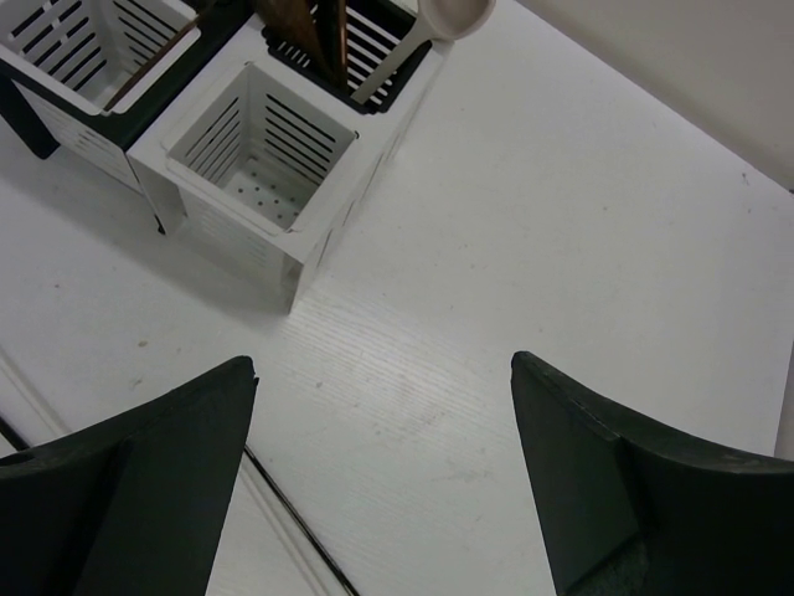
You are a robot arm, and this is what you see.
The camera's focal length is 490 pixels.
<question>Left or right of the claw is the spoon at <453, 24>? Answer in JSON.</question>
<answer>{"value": "right"}</answer>
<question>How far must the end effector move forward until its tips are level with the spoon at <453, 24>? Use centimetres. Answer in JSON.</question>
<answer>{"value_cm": 24.7}</answer>
